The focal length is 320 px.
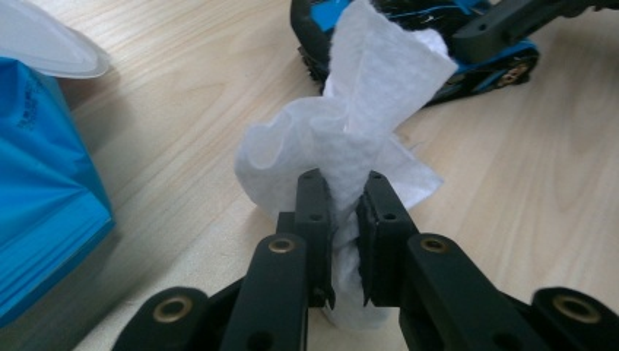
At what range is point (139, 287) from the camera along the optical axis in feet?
0.360

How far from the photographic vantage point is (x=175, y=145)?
13.8cm

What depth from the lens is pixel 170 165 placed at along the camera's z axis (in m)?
0.133

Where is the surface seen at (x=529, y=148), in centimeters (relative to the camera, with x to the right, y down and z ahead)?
(11.8, -1.5, 16.9)

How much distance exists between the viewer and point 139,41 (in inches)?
6.43

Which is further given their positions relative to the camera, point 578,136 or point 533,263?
point 578,136

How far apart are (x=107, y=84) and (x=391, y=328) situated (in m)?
0.161

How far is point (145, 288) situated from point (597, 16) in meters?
0.353

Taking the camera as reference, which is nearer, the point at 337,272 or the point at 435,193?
the point at 337,272

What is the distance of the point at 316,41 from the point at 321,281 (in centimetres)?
10.9

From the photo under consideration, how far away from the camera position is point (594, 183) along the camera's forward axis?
164 mm

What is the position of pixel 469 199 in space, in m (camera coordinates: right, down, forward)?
(0.075, 0.011, 0.148)

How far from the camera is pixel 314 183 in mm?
87

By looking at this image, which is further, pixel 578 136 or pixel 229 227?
pixel 578 136

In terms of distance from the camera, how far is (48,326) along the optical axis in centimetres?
10.1

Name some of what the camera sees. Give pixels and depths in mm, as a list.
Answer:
- white wipe [351, 138]: 81 mm

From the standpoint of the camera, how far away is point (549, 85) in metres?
0.197

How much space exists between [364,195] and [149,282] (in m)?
0.082
